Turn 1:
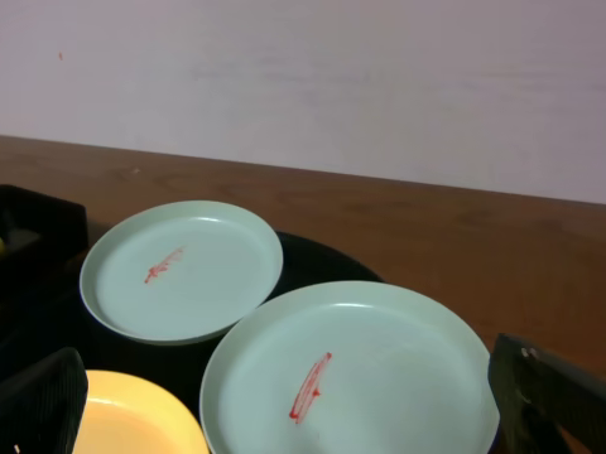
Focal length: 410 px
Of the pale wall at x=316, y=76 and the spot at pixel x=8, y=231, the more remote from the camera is the pale wall at x=316, y=76.
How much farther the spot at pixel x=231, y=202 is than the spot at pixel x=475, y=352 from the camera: 10 inches.
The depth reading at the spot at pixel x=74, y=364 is 4 inches.
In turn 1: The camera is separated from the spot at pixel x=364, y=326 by 13 inches.
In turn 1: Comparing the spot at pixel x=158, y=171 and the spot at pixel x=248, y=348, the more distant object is the spot at pixel x=158, y=171.
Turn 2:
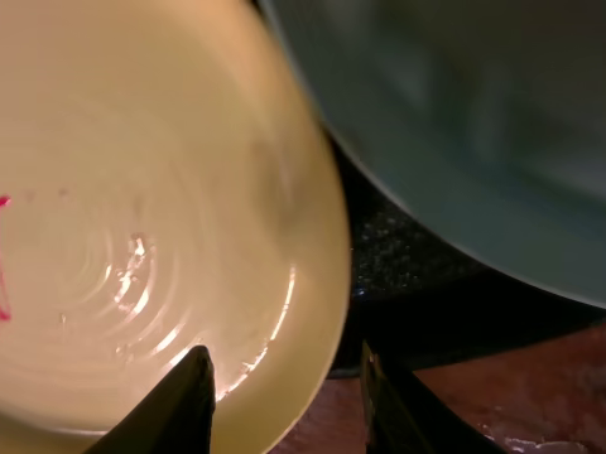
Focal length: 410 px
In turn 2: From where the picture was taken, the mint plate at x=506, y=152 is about 4 inches away.
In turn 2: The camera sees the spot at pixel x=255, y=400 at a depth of 5 inches.
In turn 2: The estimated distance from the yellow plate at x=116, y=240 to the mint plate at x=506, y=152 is 4 inches.
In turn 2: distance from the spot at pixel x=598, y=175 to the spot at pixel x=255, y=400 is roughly 5 inches
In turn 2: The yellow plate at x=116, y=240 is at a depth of 5 inches.
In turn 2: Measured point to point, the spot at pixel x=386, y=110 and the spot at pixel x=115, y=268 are 4 inches apart.
